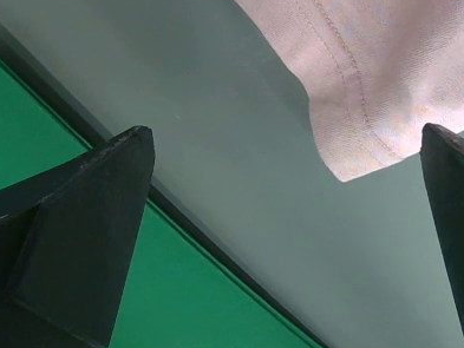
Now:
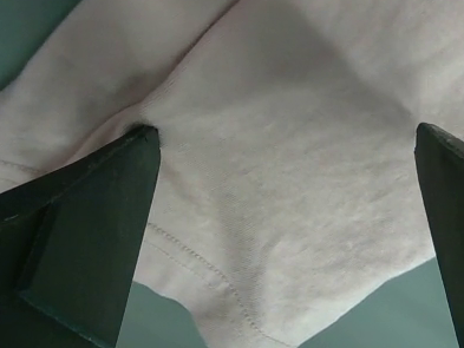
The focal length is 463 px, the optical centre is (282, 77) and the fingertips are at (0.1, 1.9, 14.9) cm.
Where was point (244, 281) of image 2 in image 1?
[374, 67]
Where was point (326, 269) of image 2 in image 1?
[458, 69]
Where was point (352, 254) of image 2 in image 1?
out of view
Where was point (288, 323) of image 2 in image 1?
[401, 124]
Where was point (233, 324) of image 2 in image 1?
[346, 112]
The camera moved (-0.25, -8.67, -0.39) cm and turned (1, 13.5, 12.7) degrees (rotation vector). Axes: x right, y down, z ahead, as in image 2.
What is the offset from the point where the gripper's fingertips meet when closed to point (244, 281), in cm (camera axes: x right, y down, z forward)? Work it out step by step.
Match in image 1: (374, 67)
Lens distortion: small
Corrected for the turn = (374, 67) rotated by (-1, -13.5, -12.7) degrees = (261, 67)
Parallax in y = 67 - 281 = -214 px
Pixels from centre = 67 - 77 = -10 px
Depth = (focal length * move down - pixels from centre * move ahead) / parallax = (463 * (-8.67) - (-10) * (-0.39)) / (-214) = (-4014.21 - 3.9) / (-214) = -4018.11 / (-214) = 18.8 cm
Right of the camera = (x - centre x) * depth / focal length = (244 - 282) * 18.8 / 463 = -1.5 cm
Down from the camera = (y - centre y) * depth / focal length = (281 - 77) * 18.8 / 463 = 8.3 cm
From the fingertips = (right, down, depth) - fingertips = (-1.5, 8.3, 18.8) - (0.1, 1.9, 14.9) = (-1.6, 6.4, 3.9) cm
Would closing now pinch that exact spot? no
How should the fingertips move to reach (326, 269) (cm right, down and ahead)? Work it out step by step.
Match in image 1: (458, 69)
Lens distortion: small
Corrected for the turn = (458, 69) rotated by (-1, -13.5, -12.7) degrees = (337, 53)
Parallax in y = 53 - 269 = -216 px
Pixels from centre = 53 - 77 = -24 px
Depth = (focal length * move down - pixels from centre * move ahead) / parallax = (463 * (-8.67) - (-24) * (-0.39)) / (-216) = (-4014.21 - 9.36) / (-216) = -4023.57 / (-216) = 18.6 cm
Right of the camera = (x - centre x) * depth / focal length = (326 - 282) * 18.6 / 463 = 1.8 cm
Down from the camera = (y - centre y) * depth / focal length = (269 - 77) * 18.6 / 463 = 7.7 cm
From the fingertips = (right, down, depth) - fingertips = (1.8, 7.7, 18.6) - (0.1, 1.9, 14.9) = (1.7, 5.8, 3.7) cm
Would closing now pinch that exact spot? no
